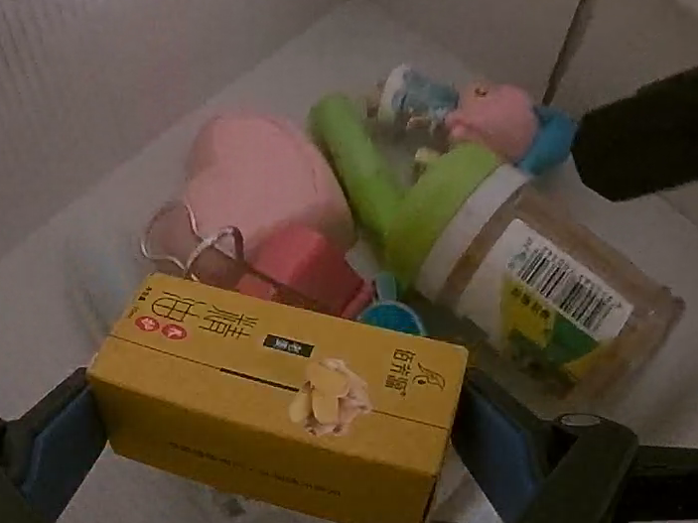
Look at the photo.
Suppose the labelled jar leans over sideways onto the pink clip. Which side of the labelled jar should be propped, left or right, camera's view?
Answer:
left
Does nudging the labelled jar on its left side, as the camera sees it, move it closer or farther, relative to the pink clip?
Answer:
farther
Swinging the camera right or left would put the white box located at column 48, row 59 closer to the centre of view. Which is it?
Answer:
left
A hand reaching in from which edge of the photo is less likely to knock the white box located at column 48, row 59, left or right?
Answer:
right
